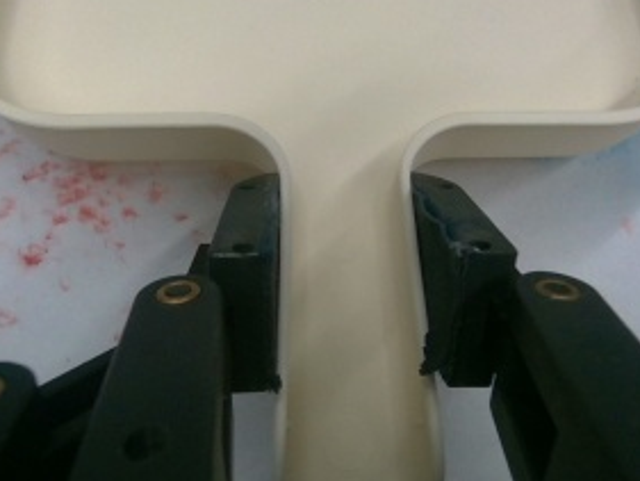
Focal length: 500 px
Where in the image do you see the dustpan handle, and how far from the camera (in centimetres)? (347, 352), 9.9 cm
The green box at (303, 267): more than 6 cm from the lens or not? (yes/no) Green box not found
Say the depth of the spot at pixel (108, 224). 12.5 cm
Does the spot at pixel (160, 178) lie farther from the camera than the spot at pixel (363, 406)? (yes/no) Yes
